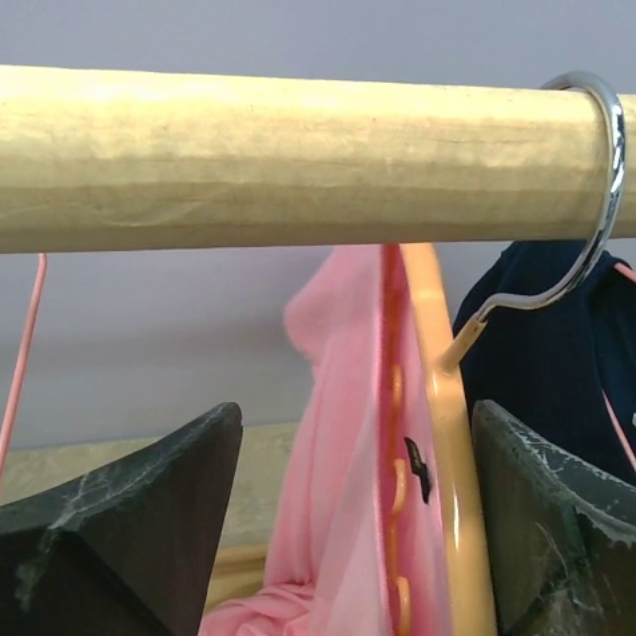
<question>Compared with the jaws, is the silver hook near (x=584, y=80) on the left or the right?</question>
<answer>right</answer>
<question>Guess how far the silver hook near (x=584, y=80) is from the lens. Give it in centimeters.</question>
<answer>9.3cm</answer>
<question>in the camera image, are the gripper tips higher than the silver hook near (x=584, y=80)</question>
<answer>no</answer>
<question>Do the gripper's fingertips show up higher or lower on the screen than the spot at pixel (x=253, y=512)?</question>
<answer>higher</answer>
